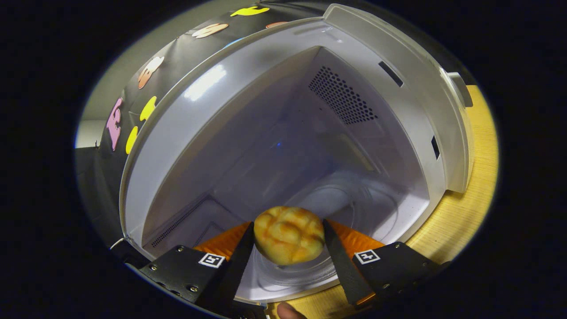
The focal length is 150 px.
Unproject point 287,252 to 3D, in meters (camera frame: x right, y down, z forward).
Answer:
(0.000, 0.082, 0.099)

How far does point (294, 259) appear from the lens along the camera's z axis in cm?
9.6

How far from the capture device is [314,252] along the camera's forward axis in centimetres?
10.1

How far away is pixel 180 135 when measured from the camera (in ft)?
0.229

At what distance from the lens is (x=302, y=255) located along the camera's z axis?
0.321 feet

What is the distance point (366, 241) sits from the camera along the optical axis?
0.270ft

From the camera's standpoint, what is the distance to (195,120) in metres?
0.070

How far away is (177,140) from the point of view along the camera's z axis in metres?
0.070

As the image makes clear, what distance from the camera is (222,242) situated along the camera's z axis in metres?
0.089

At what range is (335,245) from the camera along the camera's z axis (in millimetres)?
95
